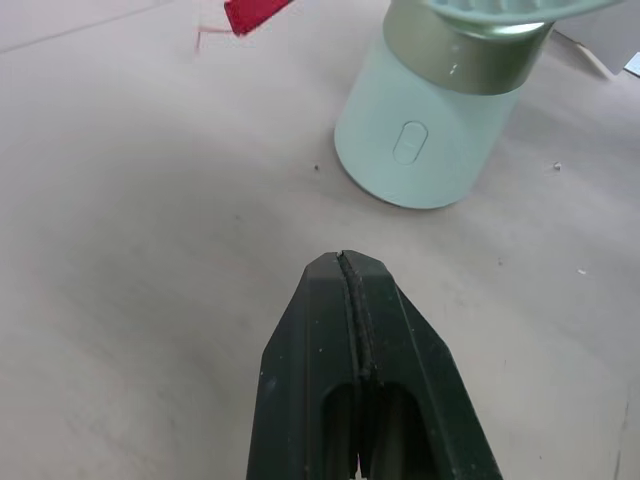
Query: The oval button length? Round it. Don't use digits.
Result: two centimetres
Query: How wide should I open the fingers to get around the oval button? Round it. Don't use digits.
Result: one centimetre
